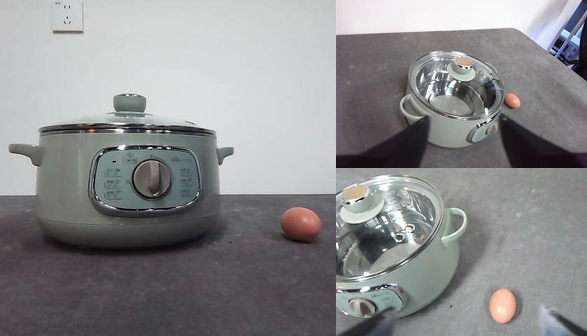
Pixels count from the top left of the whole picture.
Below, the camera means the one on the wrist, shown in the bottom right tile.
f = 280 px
Q1. I need to line up with the egg at pixel (503, 305). How far sideways? In inches, please.
A1. Right 1.9in

Q2. Please tell me the depth of the egg at pixel (503, 305) as seen from the camera. In inches, please.
A2. Approximately 17.2in

